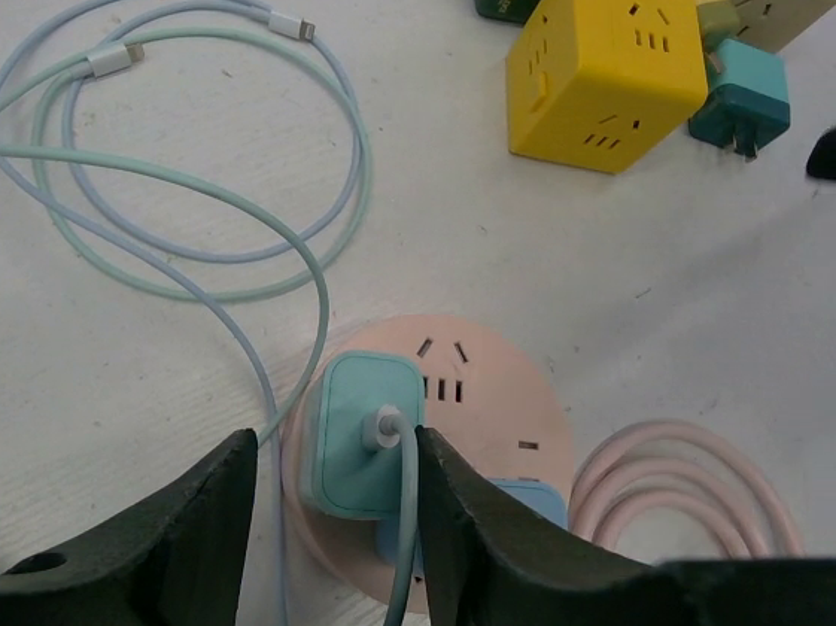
Query: Would the small teal plug located at x=744, y=114 have to shift left in the image to move horizontally toward the yellow cube located at x=605, y=61? Answer in JSON.
Result: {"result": "yes"}
Query: After img = np.fliplr(img), which side of the small teal plug located at x=744, y=114 is the yellow cube located at x=605, y=61 on, left or right? Answer in JSON.
Result: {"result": "right"}
